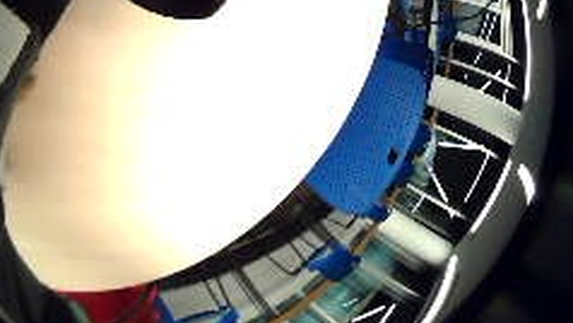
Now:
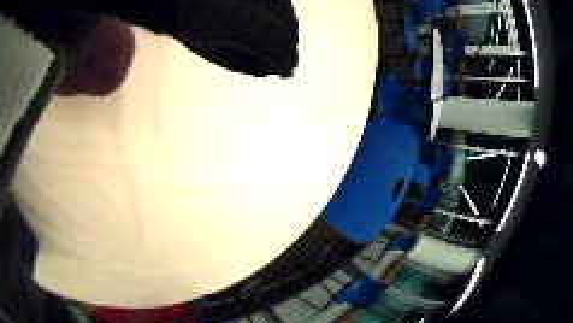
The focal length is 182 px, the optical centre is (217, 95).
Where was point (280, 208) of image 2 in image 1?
[249, 128]
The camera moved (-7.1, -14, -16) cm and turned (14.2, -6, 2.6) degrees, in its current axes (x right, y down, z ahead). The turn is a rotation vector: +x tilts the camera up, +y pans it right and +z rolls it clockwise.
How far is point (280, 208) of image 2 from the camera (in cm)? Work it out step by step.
In image 1: (249, 128)
Lens distortion: too large to triangulate
Depth by eye ≈ 25.5 cm
